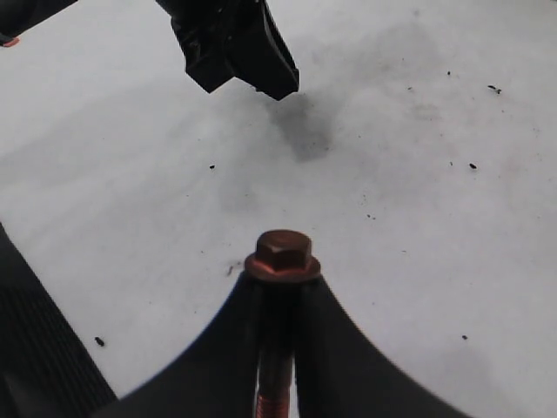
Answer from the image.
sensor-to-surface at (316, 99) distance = 0.339m
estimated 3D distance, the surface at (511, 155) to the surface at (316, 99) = 0.148m
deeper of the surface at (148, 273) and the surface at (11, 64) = The surface at (11, 64)
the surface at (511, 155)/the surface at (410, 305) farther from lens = The surface at (511, 155)
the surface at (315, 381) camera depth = 0.082m
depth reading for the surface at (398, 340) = 0.202m
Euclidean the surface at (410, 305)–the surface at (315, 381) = 0.143m
